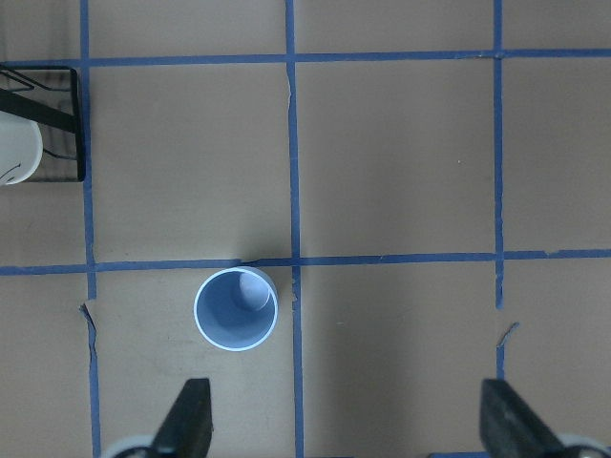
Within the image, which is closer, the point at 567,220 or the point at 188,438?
the point at 188,438

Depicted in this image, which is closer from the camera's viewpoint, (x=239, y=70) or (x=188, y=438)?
(x=188, y=438)

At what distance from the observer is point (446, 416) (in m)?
0.526

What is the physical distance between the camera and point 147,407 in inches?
20.63

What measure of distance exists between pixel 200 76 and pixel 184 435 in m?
0.473

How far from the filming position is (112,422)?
1.718 feet

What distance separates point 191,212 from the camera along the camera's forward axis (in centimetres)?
52.0

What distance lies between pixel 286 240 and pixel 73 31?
1.140 feet

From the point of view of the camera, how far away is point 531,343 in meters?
0.525

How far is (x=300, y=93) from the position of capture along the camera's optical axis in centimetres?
51.8

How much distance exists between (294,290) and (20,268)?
323 mm

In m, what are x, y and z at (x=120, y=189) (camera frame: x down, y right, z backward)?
(-0.049, -0.219, -0.519)

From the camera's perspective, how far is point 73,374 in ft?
1.713

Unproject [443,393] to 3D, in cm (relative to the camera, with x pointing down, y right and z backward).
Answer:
(19.4, 16.1, -52.6)

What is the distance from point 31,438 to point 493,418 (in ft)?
1.899

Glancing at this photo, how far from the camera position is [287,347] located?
0.524 metres

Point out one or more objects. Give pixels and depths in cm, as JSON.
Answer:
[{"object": "cup", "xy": [236, 309], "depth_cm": 51.7}]
